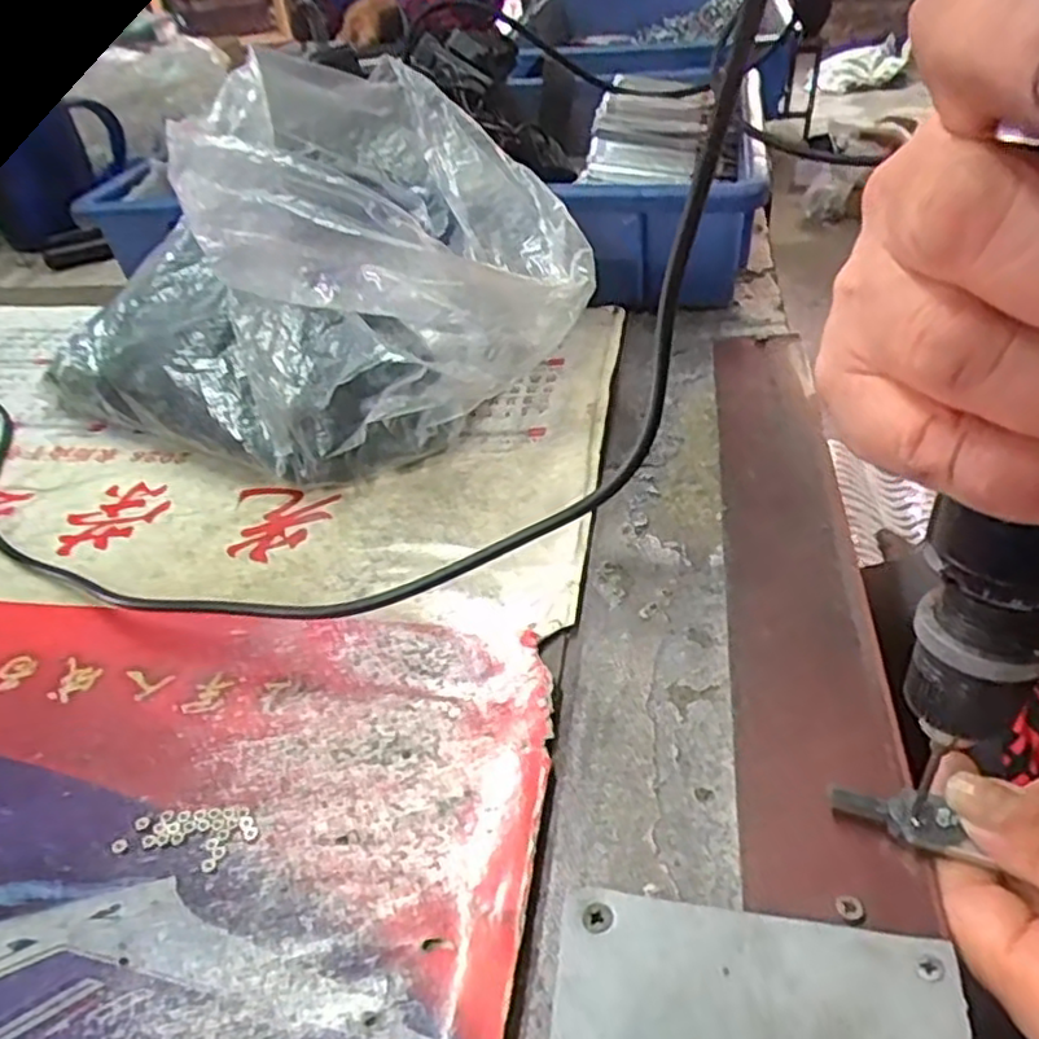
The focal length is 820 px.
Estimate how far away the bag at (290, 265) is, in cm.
43.5
